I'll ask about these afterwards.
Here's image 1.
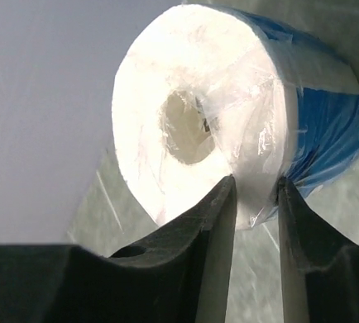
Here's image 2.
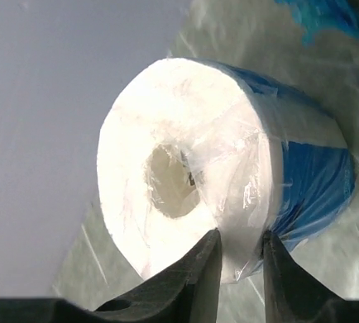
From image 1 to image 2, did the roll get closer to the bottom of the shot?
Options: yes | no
yes
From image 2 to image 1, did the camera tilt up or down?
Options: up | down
down
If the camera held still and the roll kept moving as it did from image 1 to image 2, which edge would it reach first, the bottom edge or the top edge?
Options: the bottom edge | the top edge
the bottom edge
